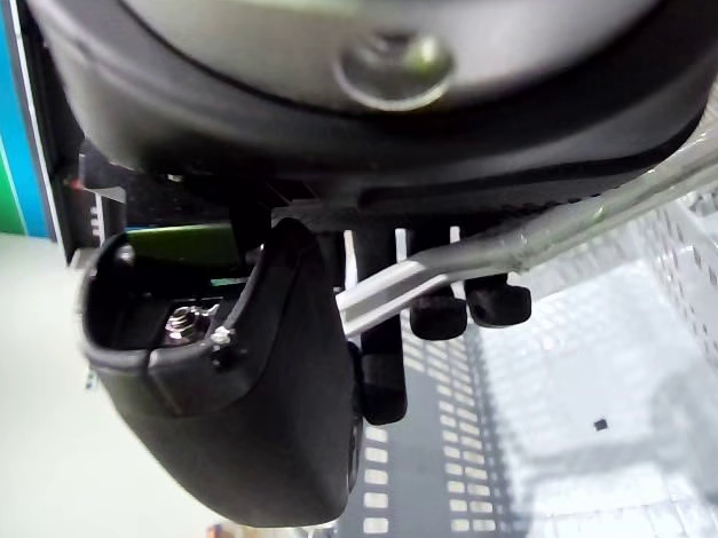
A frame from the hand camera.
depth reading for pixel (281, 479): 2.6 inches
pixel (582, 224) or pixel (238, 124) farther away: pixel (582, 224)
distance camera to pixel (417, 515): 9.8 inches
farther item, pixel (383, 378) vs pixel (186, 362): pixel (383, 378)
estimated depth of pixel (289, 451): 2.4 inches
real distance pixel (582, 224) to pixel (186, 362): 3.6 inches
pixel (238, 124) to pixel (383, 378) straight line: 4.0 inches
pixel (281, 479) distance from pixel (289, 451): 0.3 inches
